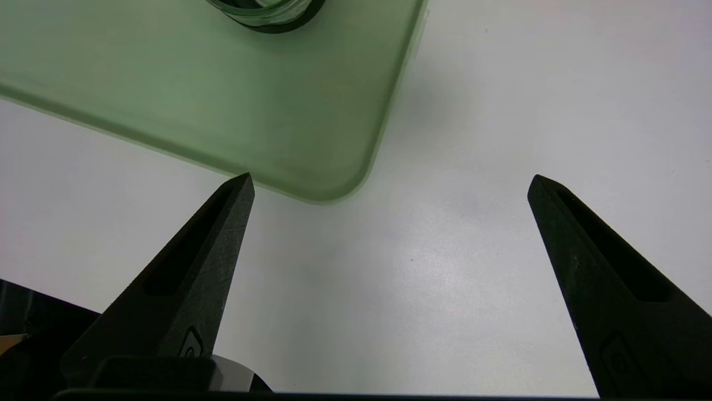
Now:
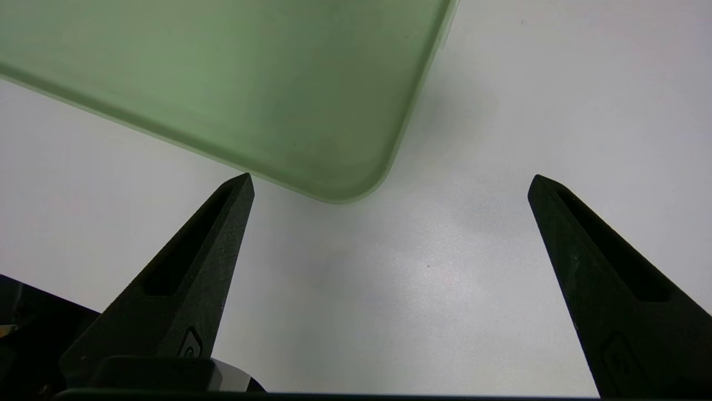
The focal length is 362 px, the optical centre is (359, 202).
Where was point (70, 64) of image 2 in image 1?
[67, 84]
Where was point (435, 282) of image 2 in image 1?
[420, 275]
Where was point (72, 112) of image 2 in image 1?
[70, 129]
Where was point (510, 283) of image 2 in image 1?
[492, 272]
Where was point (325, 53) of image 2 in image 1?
[305, 63]
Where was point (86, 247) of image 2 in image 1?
[90, 256]
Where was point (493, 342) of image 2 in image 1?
[478, 329]
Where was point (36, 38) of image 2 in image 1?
[34, 61]
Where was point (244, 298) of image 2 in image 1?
[241, 297]
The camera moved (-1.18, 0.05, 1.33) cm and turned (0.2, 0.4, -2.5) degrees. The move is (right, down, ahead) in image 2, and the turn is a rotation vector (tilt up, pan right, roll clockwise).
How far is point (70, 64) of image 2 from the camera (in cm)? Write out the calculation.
Same point in image 1: (67, 84)
Lens distortion: small
Corrected for the turn = (67, 84) rotated by (-0.2, -0.4, 2.5) degrees = (69, 72)
Shift in y = 72 - 64 = 8 px, too small to triangulate
Depth by eye ~ 23.3 cm
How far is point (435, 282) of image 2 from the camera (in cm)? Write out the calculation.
Same point in image 1: (420, 275)
Lens distortion: small
Corrected for the turn = (420, 275) rotated by (-0.2, -0.4, 2.5) degrees = (414, 279)
Shift in x = 414 - 435 = -21 px
Pixels from centre = 414 - 359 = 55 px
Depth = (focal length * move right - pixels from centre * move ahead) / shift = (362 * (-1.18) - 55 * 1.33) / (-21) = (-427.16 - 73.15) / (-21) = -500.31 / (-21) = 23.8 cm
